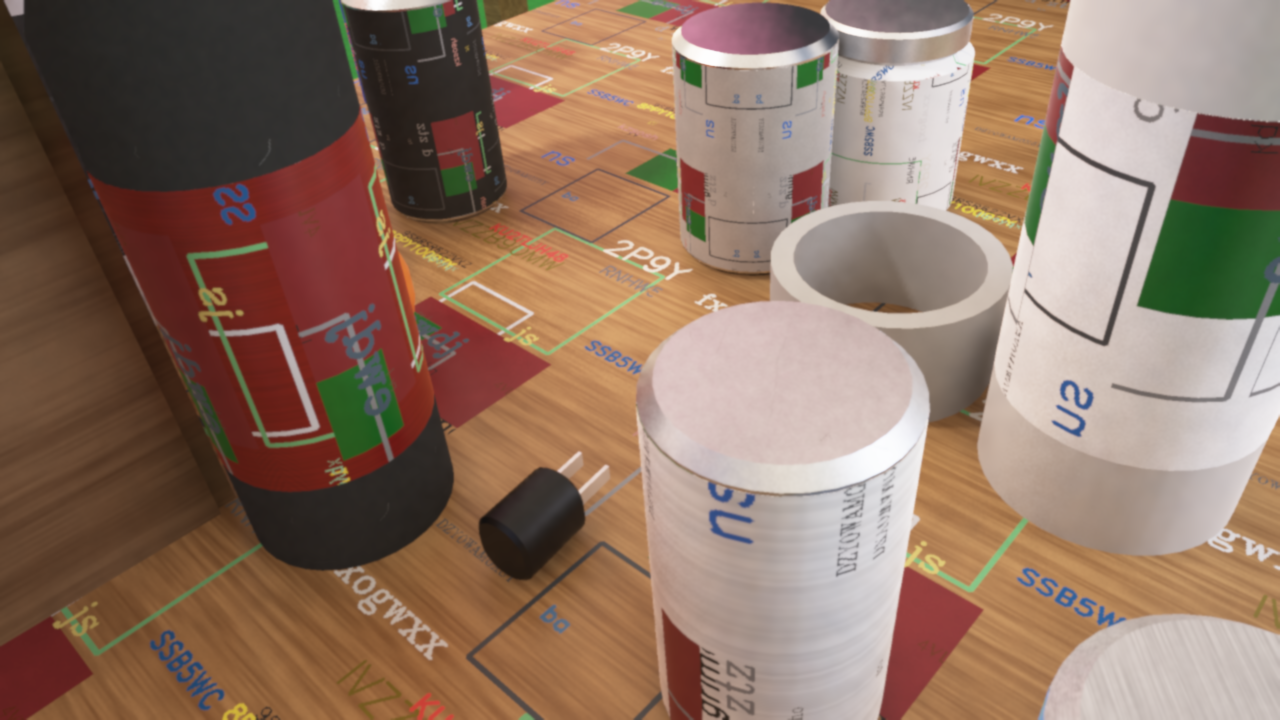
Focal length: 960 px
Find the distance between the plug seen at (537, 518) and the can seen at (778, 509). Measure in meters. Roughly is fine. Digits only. 0.14
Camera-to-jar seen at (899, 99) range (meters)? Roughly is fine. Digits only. 0.44
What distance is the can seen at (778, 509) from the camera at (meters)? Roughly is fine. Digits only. 0.20
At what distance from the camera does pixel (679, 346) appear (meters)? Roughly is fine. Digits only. 0.23
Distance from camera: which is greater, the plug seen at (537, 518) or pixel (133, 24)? plug seen at (537, 518)
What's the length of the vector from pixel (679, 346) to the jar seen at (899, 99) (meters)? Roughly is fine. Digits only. 0.27
